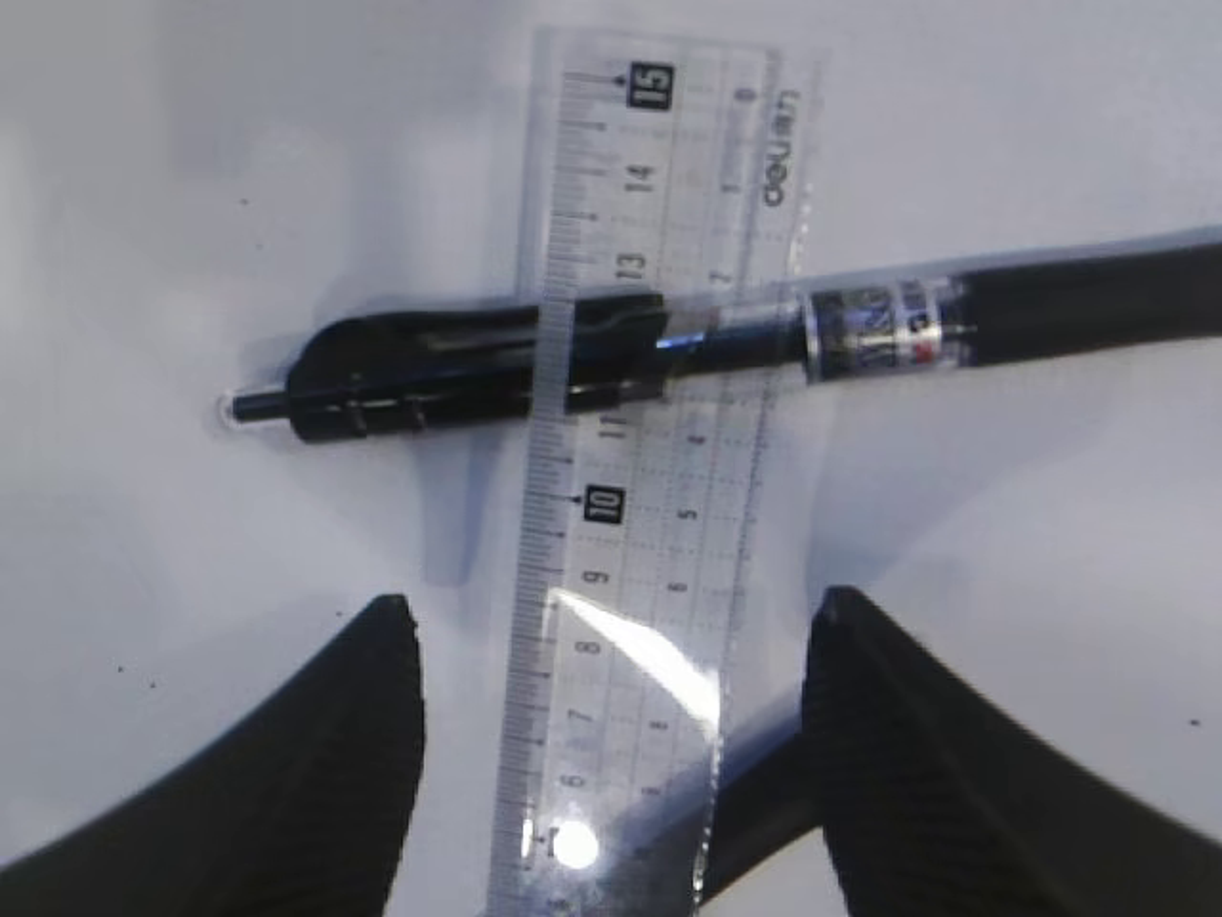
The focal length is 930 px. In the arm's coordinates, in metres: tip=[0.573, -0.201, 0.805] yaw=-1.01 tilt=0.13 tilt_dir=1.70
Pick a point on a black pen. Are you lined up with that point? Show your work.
Black pen: at (764, 337)
Where the gripper would land: (605, 616)
Gap right in the image: about 0.019 m
Gap up in the image: about 0.035 m
Image right, in the arm's axes = (cos(yaw), sin(yaw)) = (cos(-1.01), sin(-1.01)) = (0.532, -0.847)
Image up, in the arm's axes = (-sin(yaw), cos(yaw)) = (0.847, 0.532)
Move = gap right * image right + gap up * image up = 0.019 * (0.532, -0.847) + 0.035 * (0.847, 0.532) = (0.040, 0.003) m
Goal = tip + move = (0.573, -0.201) + (0.040, 0.003) = (0.613, -0.198) m
Length of the move = sqrt(0.040^2 + 0.003^2) = 0.040 m
Lined up (within 0.02 m)? 0.040 >= 0.02, so no
